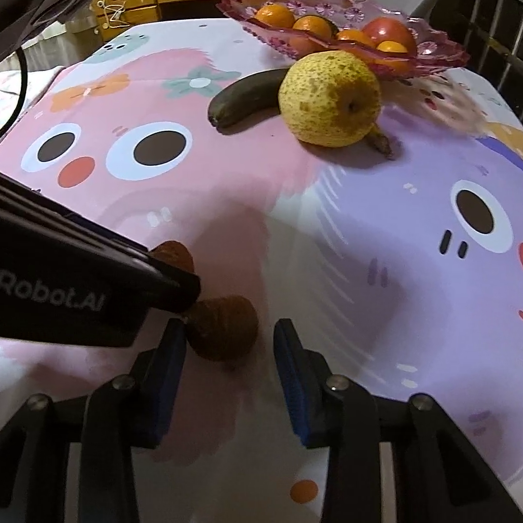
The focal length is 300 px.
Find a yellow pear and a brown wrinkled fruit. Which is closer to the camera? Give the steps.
Yellow pear: pixel (328, 92), depth ≈ 14.8 cm
Brown wrinkled fruit: pixel (221, 330), depth ≈ 11.3 cm
Compare the depths: 11.3 < 14.8
Closer to the camera: brown wrinkled fruit
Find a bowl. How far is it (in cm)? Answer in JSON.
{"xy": [438, 53], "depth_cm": 21.4}
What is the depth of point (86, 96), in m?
0.27
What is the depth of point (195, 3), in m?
1.01
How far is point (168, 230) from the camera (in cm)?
16.9
